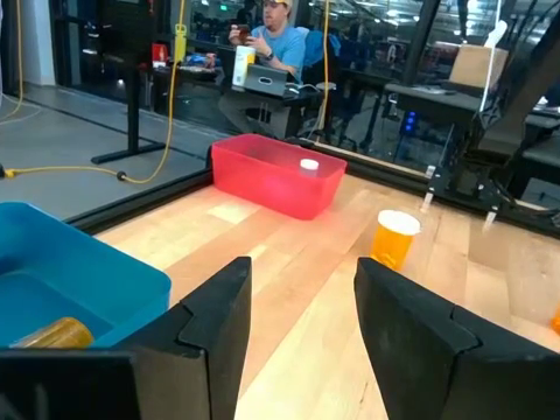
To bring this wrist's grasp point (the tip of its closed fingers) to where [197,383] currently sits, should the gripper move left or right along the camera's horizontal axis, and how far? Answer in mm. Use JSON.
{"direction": "left", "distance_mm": 20}

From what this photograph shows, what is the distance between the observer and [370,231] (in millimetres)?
549

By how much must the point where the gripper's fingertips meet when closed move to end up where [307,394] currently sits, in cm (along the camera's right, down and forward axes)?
(1.3, 11.4, 16.2)

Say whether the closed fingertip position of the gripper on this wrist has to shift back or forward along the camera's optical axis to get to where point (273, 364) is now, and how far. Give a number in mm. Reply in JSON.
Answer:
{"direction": "forward", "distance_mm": 182}

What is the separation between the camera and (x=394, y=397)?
0.258 ft

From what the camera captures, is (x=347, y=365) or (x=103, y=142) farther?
(x=103, y=142)

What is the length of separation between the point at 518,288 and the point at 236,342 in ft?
1.653

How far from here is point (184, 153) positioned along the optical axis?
3.267 meters

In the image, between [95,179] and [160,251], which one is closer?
[160,251]

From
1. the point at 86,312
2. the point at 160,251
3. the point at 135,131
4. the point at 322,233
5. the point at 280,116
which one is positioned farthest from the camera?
the point at 135,131

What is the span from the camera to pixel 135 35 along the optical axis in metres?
2.358

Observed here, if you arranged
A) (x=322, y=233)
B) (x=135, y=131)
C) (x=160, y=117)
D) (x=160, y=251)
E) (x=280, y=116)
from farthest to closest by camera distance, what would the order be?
1. (x=160, y=117)
2. (x=135, y=131)
3. (x=280, y=116)
4. (x=322, y=233)
5. (x=160, y=251)

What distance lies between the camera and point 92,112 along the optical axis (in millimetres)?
3938

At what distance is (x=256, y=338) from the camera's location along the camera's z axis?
31.4 cm

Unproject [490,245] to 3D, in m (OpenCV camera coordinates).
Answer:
(0.322, 0.055, 0.583)

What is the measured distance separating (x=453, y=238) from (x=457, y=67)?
43.01 inches

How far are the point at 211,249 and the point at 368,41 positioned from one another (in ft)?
10.118

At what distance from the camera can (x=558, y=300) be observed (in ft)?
1.530

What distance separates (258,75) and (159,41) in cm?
77.7

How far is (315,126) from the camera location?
2837mm

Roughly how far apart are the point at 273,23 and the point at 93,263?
235.3 cm

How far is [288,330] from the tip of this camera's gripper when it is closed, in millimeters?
236

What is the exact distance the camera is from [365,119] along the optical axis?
3253mm

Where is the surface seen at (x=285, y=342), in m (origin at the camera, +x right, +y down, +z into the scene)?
(0.004, 0.111, 0.315)

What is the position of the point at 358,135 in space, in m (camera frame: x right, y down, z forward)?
(0.685, -0.646, 3.320)

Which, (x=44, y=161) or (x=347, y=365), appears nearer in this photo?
(x=347, y=365)

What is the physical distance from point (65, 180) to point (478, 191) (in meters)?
2.452
